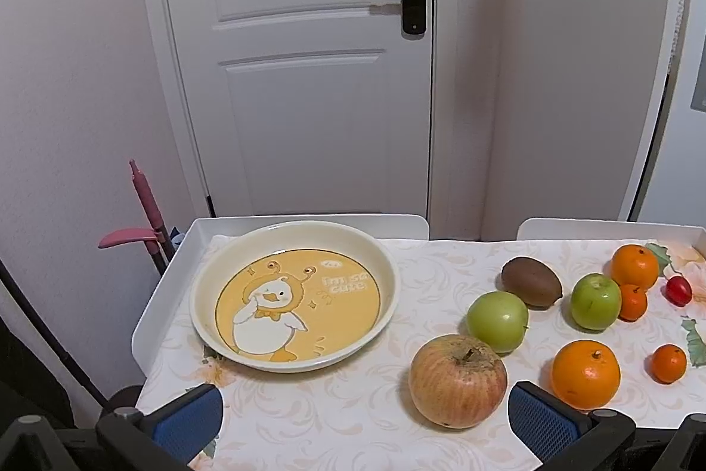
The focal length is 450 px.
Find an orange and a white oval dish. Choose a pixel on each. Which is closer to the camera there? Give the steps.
Orange: pixel (585, 369), depth ≈ 31.6 cm
White oval dish: pixel (303, 235), depth ≈ 49.0 cm
Comparison: 31.6 < 49.0
Closer: orange
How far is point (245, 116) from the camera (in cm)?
128.6
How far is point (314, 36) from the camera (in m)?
1.115
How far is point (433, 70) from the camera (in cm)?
117.2
